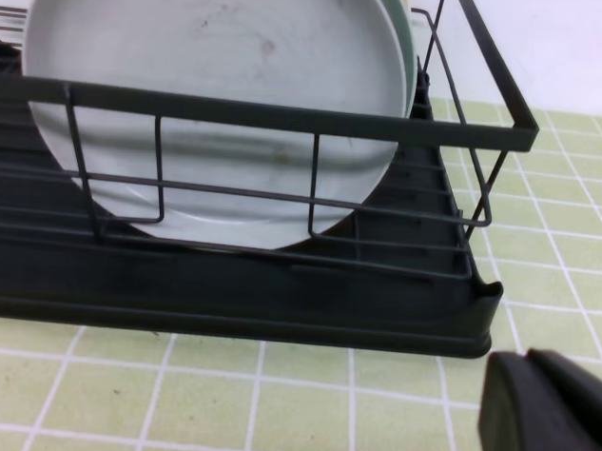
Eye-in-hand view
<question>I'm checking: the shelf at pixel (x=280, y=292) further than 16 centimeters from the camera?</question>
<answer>Yep</answer>
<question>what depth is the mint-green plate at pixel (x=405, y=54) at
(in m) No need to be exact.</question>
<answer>The camera sees the mint-green plate at pixel (x=405, y=54) at a depth of 0.30 meters.</answer>
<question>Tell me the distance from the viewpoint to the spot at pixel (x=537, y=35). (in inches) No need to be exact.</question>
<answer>The camera is separated from the spot at pixel (x=537, y=35) by 22 inches.</answer>
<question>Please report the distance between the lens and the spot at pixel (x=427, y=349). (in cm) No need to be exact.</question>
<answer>In this image, the depth of the spot at pixel (x=427, y=349) is roughly 32 centimeters.</answer>
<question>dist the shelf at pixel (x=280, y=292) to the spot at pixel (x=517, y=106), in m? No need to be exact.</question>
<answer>The distance separating the shelf at pixel (x=280, y=292) and the spot at pixel (x=517, y=106) is roughly 0.16 meters.</answer>
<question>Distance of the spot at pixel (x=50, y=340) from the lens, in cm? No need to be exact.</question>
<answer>In this image, the depth of the spot at pixel (x=50, y=340) is roughly 30 centimeters.</answer>
